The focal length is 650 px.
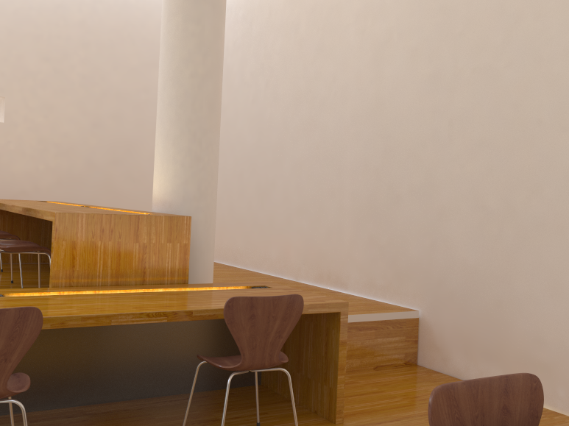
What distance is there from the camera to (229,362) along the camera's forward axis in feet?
9.53

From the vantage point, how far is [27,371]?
317cm

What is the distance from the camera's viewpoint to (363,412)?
3.51 metres

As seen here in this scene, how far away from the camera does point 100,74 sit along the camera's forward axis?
699 cm

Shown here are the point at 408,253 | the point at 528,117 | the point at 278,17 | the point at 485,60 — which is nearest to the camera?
the point at 528,117

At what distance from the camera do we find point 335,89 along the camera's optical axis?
217 inches

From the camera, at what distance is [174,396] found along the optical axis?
11.7 feet

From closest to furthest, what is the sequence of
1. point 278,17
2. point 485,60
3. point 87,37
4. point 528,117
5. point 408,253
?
1. point 528,117
2. point 485,60
3. point 408,253
4. point 278,17
5. point 87,37

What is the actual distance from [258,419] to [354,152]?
2.67m

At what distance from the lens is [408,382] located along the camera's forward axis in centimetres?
416

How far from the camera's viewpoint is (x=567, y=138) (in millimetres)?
3712

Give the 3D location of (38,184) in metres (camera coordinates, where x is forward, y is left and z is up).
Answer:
(6.69, 2.57, 0.30)

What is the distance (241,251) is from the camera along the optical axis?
681 centimetres

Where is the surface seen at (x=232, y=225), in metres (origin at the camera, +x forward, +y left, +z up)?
(6.97, 0.55, -0.13)

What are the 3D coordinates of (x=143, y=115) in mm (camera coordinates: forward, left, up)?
(7277, 1598, 1099)

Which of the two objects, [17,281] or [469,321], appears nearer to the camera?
[469,321]

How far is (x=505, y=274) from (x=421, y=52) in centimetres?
168

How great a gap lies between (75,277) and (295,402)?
4.46 feet

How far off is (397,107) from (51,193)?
3.84m

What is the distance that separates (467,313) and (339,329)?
134cm

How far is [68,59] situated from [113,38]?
0.58 meters

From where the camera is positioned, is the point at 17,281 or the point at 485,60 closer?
the point at 485,60

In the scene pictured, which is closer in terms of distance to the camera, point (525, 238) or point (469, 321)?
point (525, 238)
